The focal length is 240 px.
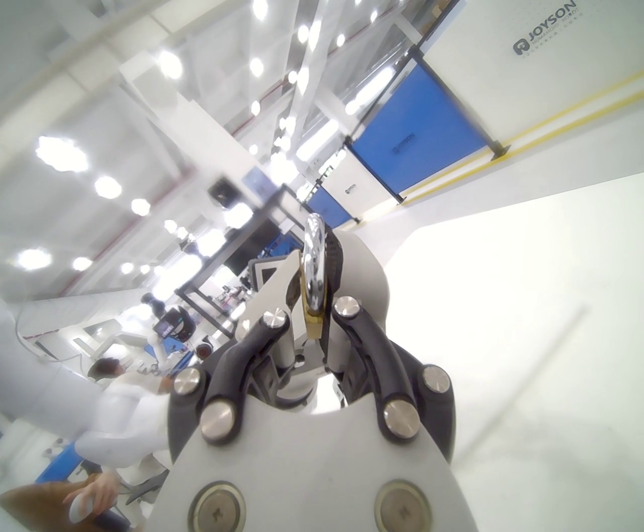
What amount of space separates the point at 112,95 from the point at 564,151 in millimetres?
4294

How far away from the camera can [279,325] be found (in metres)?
0.082

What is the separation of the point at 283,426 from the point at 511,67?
239.0 cm

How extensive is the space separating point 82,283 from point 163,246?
167.3 cm

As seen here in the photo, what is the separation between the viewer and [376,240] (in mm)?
3192

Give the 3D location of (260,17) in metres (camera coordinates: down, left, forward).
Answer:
(-3.391, 0.820, 3.193)

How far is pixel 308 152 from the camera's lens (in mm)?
5607

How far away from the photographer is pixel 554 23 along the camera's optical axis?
1182 millimetres

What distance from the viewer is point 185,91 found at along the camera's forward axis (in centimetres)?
327.8

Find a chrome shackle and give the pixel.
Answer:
(315, 267)

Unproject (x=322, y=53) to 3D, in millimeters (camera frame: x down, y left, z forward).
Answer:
(-3636, -56, 4145)

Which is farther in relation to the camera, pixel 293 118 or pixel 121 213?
pixel 293 118

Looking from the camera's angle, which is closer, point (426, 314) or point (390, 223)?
point (426, 314)

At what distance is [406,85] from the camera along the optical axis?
212.7cm

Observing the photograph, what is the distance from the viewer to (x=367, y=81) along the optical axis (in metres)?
5.516

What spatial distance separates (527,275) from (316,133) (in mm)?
6141

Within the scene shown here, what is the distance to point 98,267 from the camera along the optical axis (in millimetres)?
4603

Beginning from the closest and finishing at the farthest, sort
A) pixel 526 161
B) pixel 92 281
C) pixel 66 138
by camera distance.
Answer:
pixel 526 161 → pixel 66 138 → pixel 92 281
